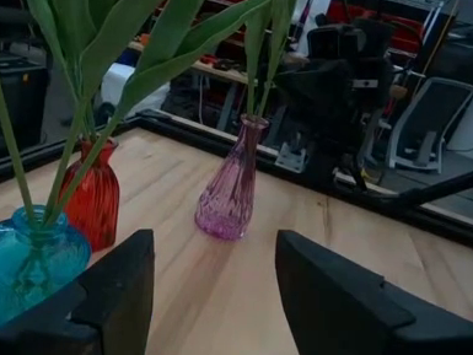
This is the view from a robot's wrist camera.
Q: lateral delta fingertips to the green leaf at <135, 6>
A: Left: 0.031 m
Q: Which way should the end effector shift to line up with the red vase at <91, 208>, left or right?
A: Left
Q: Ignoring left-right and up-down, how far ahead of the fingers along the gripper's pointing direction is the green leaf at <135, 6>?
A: ~0.095 m
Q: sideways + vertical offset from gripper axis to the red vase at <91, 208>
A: Left: 0.097 m and down: 0.095 m
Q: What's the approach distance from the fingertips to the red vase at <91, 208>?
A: ~0.245 m
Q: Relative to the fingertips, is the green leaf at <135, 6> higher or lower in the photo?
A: Higher
